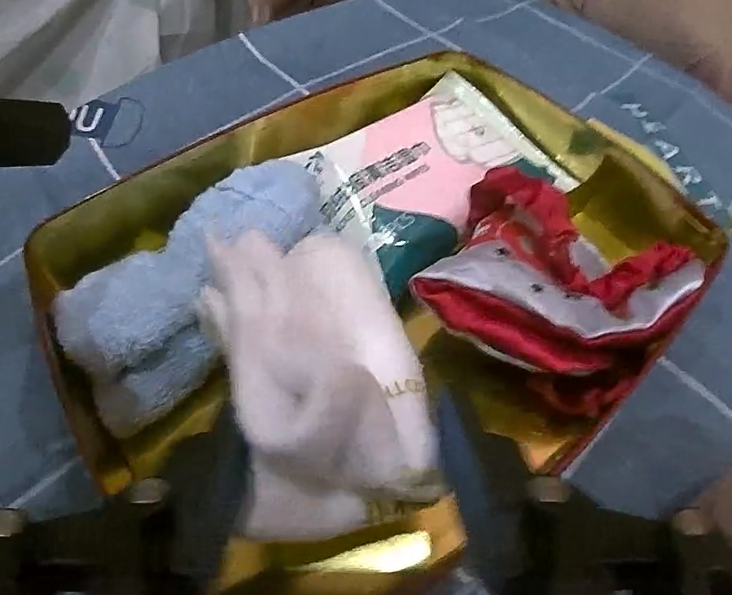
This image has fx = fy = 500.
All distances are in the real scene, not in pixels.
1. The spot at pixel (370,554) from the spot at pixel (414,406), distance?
75mm or so.
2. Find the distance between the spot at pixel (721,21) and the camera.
Roughly 286mm.
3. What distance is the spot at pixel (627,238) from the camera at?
It's roughly 220mm from the lens.
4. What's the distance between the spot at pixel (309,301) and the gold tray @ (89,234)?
That's roughly 119mm.
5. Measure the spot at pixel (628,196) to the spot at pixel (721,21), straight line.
Roughly 255mm.
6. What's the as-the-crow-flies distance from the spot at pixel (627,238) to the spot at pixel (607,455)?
approx 108mm
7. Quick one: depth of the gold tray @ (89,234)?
It's roughly 176mm from the lens.
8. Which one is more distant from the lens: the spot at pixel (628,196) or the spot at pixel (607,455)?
I think the spot at pixel (628,196).
